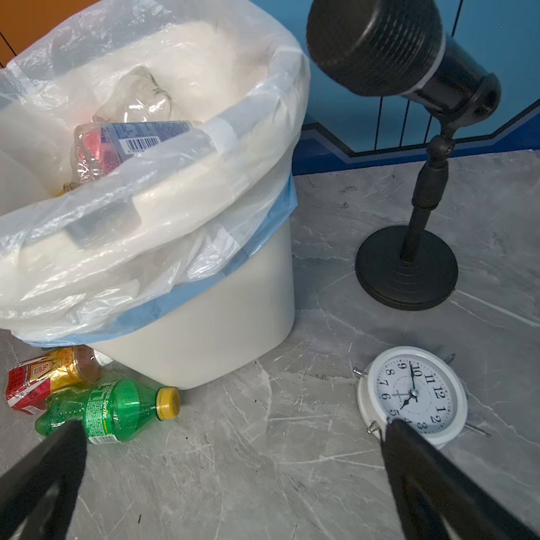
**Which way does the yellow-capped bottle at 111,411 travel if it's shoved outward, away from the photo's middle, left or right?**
left

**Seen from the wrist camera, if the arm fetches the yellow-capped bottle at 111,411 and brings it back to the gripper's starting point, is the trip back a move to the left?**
no

